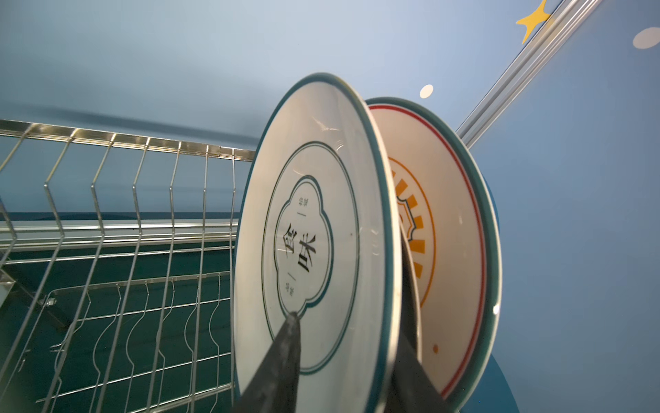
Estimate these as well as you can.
Would you need to subtract from the sunburst plate at pixel (446,232)'s x-coordinate to reach the centre's x?
Answer: Yes.
One statement says the sunburst plate at pixel (446,232) is right of the image centre; another says it is left. Which should be rejected, the second or the first?
Answer: The second.
